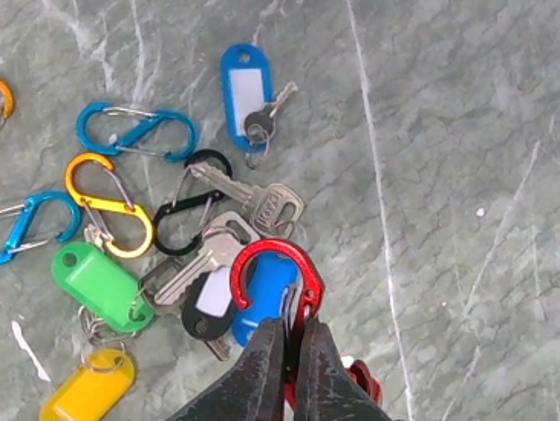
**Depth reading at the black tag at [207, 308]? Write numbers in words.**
Twenty-six centimetres.

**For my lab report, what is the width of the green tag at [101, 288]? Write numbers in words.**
Two centimetres.

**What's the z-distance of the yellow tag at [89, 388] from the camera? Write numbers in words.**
Twenty-six centimetres.

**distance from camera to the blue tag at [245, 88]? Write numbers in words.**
Twenty-seven centimetres.

